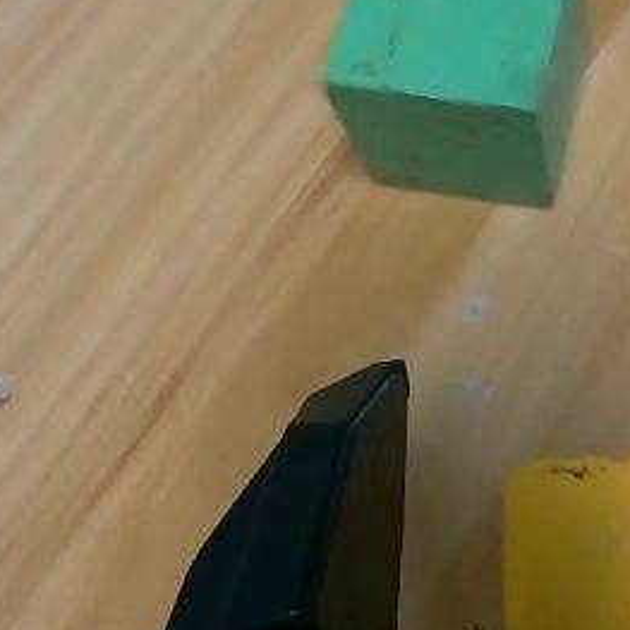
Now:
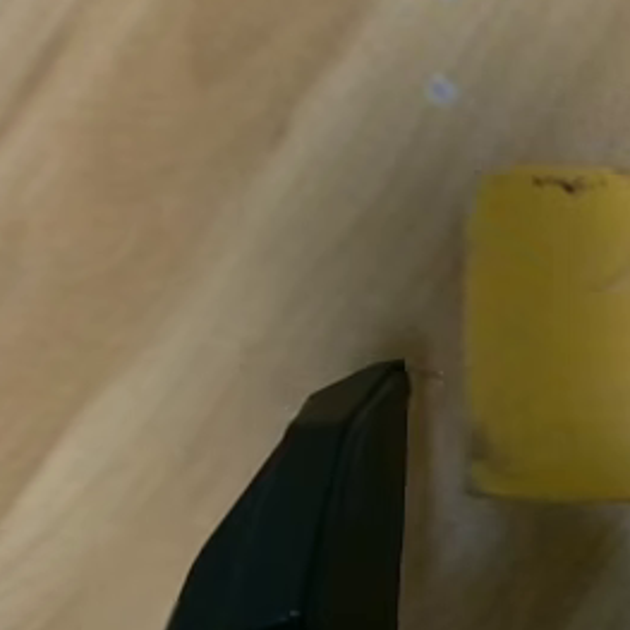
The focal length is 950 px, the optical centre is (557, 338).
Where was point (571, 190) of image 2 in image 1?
[580, 476]
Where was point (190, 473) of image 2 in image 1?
out of view
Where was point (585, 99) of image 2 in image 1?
[591, 390]
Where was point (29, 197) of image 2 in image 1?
[153, 502]
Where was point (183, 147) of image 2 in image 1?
hidden
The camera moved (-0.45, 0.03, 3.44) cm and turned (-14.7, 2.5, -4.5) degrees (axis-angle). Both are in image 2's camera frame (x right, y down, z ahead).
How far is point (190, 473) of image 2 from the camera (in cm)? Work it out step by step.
In image 1: out of view, so can't triangulate
Estimated depth ≈ 14.5 cm
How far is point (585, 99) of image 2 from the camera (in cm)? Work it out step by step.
In image 1: (591, 390)
Lens distortion: small
With the camera's turn undone = (591, 390) rotated by (14.7, -2.5, 4.5) degrees = (555, 145)
Shift in y = 145 − 99 = 46 px
Pixels from centre = 145 − 338 = -193 px
Depth = (focal length × move down − pixels from centre × move ahead) / shift = (950 × 0.03 − (-193) × 3.44) / 46 = (28.5 − (-663.92)) / 46 = 692.42 / 46 = 15.1 cm
